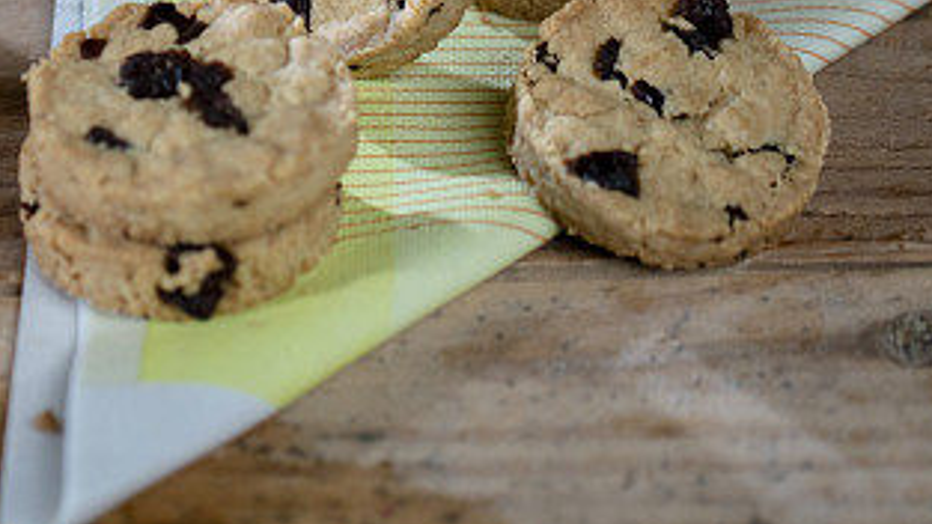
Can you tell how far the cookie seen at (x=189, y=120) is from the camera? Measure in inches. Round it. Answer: 20 inches.
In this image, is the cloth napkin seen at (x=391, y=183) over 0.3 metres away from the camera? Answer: Yes.
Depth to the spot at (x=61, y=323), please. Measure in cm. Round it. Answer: 52 centimetres.
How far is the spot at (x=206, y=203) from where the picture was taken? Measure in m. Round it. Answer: 0.51 metres.
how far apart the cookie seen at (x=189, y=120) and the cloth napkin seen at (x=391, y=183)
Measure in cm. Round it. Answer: 4 centimetres.
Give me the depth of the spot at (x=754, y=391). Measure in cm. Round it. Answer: 52 centimetres.
